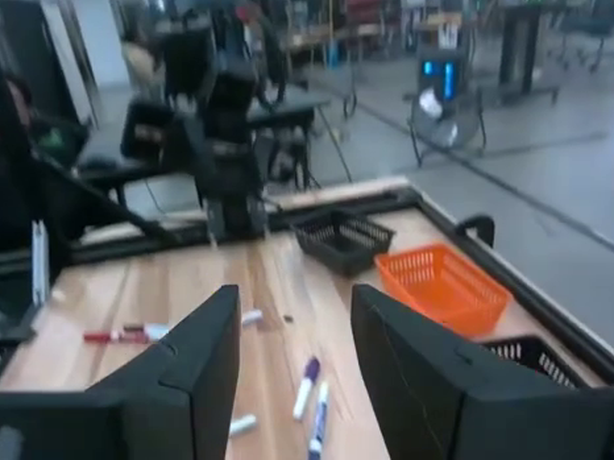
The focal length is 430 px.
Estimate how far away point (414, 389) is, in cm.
7.3
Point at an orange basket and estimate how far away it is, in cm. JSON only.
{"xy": [432, 280], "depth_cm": 64.3}
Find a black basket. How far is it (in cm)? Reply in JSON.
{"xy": [341, 237], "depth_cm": 79.8}
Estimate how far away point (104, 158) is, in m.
1.232
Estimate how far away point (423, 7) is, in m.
4.289
